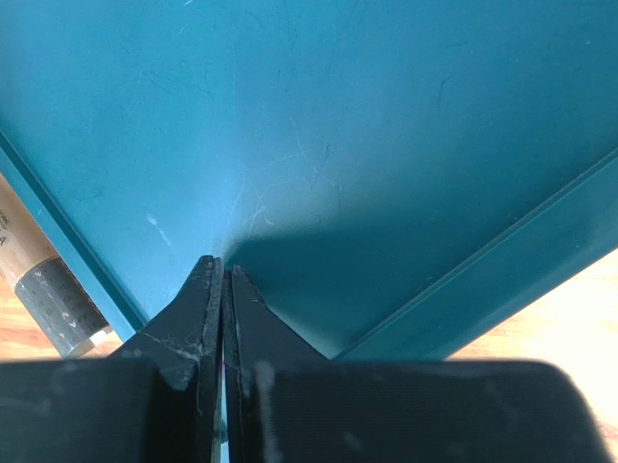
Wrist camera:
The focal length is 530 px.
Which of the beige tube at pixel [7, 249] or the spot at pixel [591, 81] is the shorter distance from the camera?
The spot at pixel [591, 81]
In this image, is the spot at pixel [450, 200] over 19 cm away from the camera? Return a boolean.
False
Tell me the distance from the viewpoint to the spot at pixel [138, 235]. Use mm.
161 mm
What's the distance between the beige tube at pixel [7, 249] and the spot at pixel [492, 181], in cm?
23.3 cm
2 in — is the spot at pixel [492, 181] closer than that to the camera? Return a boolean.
False
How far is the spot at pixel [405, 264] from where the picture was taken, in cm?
13.3 cm
